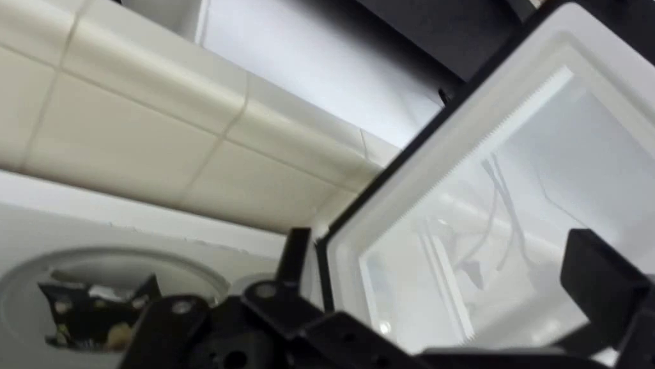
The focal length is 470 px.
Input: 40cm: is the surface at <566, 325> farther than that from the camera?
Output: No.
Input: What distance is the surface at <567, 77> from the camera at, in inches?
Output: 15.5in from the camera.
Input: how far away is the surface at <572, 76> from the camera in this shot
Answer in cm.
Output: Its depth is about 39.2cm.
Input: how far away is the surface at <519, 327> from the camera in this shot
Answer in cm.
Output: Maybe 34.2cm.
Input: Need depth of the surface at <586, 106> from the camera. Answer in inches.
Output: About 14.7in from the camera.
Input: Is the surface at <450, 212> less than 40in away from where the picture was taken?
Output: Yes.
